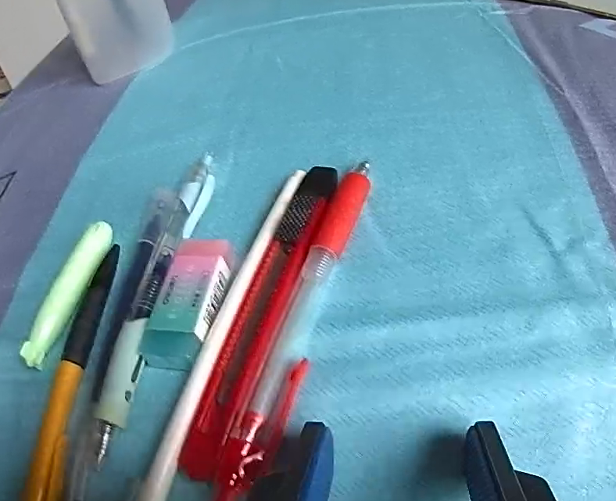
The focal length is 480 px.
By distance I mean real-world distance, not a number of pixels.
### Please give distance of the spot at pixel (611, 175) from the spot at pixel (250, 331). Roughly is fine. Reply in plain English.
Straight-line distance, the spot at pixel (611, 175) to the spot at pixel (250, 331): 15 centimetres.

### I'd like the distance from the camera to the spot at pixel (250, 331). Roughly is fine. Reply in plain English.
In camera coordinates, the spot at pixel (250, 331) has a depth of 15 centimetres.

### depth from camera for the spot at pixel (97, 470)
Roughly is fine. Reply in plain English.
In camera coordinates, the spot at pixel (97, 470) has a depth of 13 centimetres.

